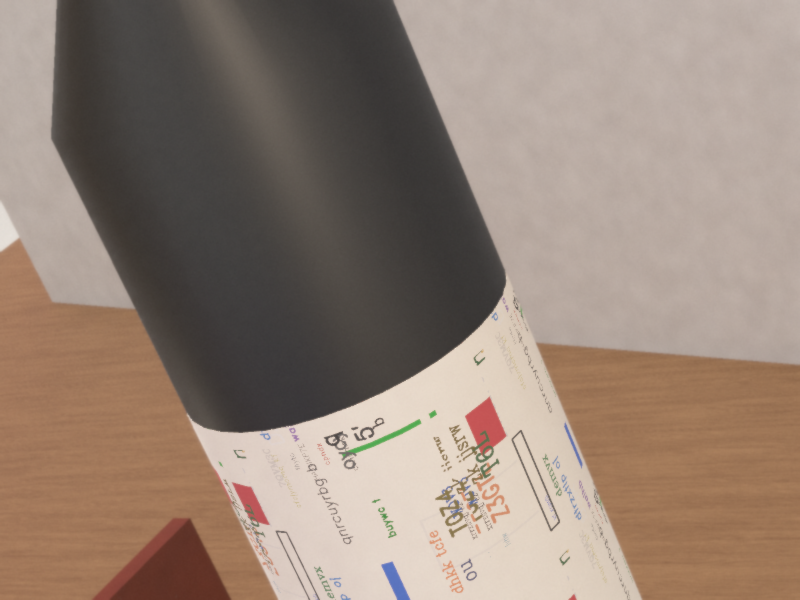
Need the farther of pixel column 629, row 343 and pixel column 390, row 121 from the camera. Pixel column 629, row 343.
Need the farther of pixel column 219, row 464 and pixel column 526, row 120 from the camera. Pixel column 526, row 120.
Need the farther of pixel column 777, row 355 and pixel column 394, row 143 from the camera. Pixel column 777, row 355.
